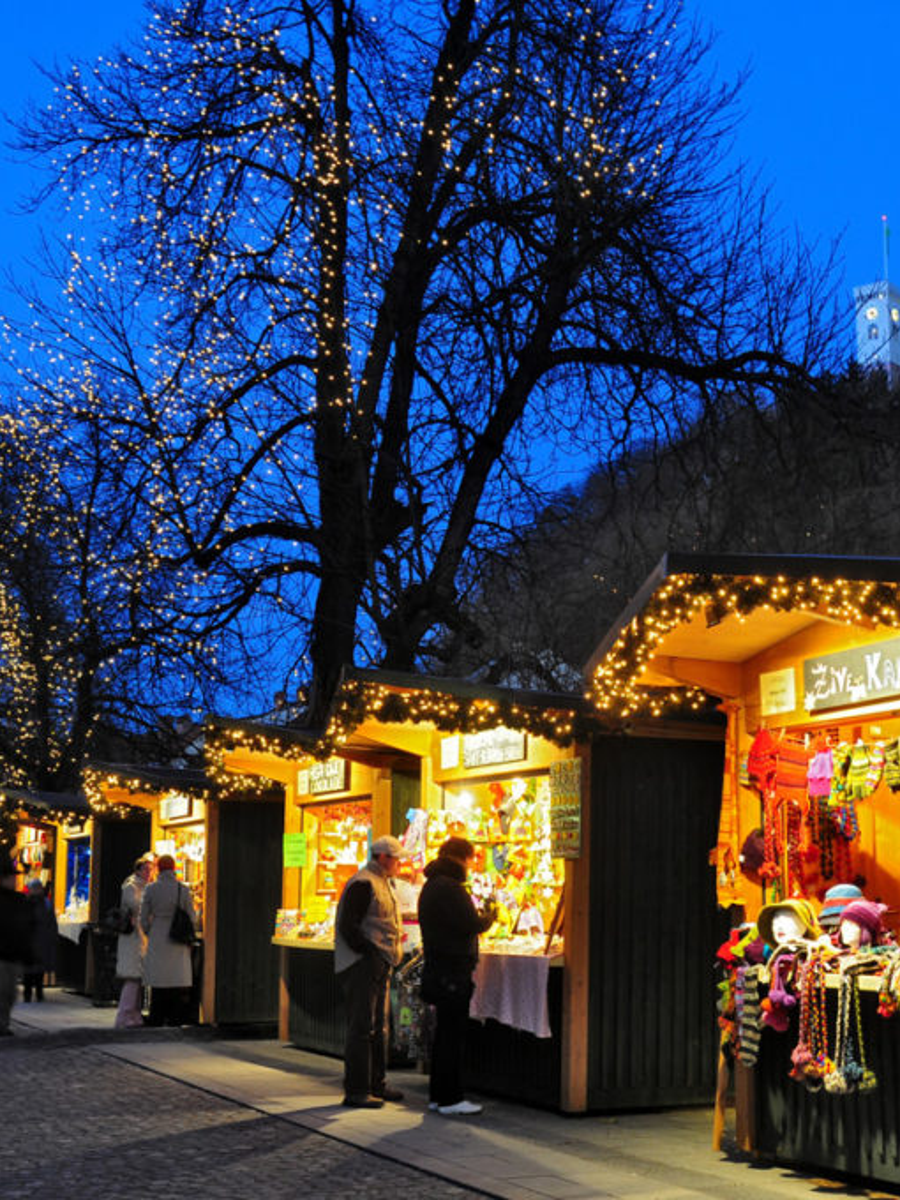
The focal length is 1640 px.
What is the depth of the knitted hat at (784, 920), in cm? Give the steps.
Edge pixels: (756, 928), (817, 916)
Physical span ≈ 32.3 cm
Span in the image = sqrt((817 - 756)^2 + (928 - 916)^2) = 62 px
Depth = focal length * physical span / span in the image = 1640 * 32.3 / 62 = 854.4 cm
